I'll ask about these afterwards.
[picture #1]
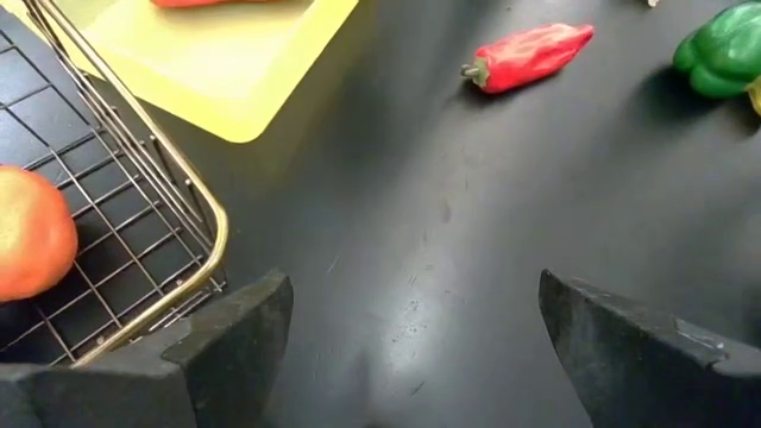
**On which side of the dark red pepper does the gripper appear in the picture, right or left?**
Left.

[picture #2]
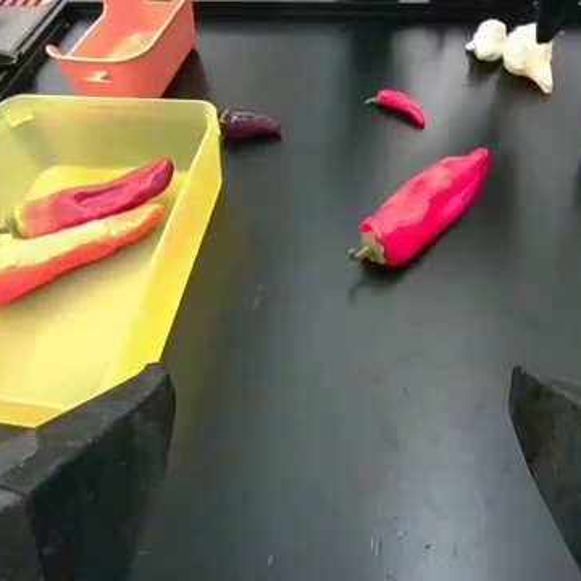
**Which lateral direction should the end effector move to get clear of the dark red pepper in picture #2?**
Left.

